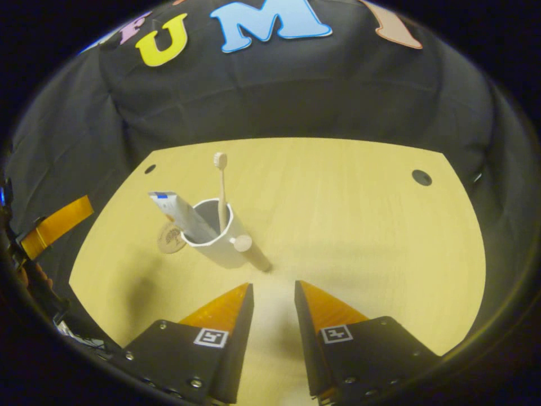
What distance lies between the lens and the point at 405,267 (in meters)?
0.204

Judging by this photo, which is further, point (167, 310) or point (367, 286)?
point (167, 310)

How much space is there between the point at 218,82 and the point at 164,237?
0.556 metres

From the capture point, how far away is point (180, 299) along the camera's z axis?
24.3 centimetres

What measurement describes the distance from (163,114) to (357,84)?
2.505 feet

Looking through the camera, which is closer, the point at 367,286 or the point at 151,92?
the point at 367,286

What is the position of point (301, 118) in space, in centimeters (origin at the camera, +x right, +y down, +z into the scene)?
(9.8, -30.1, 50.7)

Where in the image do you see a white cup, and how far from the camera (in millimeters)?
(216, 242), 205 millimeters

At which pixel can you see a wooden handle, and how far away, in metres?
[250, 251], 0.185 metres

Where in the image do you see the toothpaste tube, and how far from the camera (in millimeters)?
(182, 214), 190 millimeters

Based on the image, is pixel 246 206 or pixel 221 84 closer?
pixel 246 206

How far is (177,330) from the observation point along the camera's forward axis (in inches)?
2.32

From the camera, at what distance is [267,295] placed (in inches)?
9.08

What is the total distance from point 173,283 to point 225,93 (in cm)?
62.7

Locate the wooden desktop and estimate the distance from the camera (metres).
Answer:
[349,225], 0.284 metres

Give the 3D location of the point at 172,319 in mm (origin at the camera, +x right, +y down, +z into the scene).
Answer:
(-169, 225, 214)

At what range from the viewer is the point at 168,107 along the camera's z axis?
57.5 centimetres

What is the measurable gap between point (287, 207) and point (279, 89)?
40.7cm

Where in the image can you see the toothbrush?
(220, 186)

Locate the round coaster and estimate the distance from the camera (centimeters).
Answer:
(169, 238), 34.3 centimeters

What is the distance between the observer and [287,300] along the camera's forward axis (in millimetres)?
219

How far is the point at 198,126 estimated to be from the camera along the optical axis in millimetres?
631

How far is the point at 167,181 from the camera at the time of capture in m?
0.515
